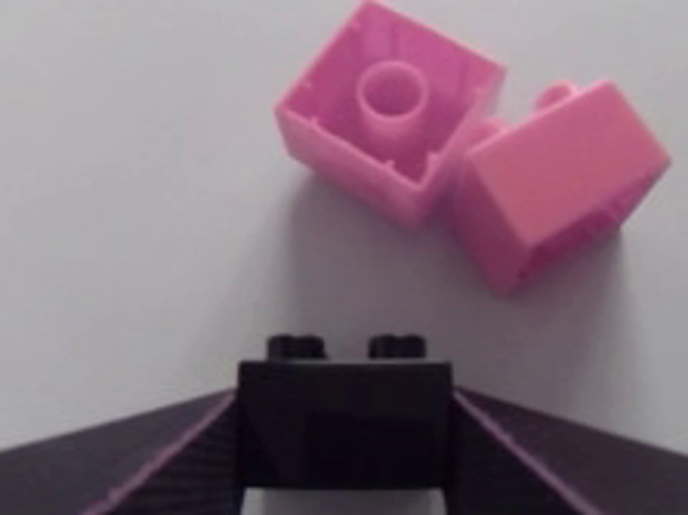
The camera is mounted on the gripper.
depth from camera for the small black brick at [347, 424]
Approximately 10.2 centimeters.
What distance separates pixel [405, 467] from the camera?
Approximately 10.1 centimeters.
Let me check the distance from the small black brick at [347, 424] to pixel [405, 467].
Approximately 1.1 centimeters.
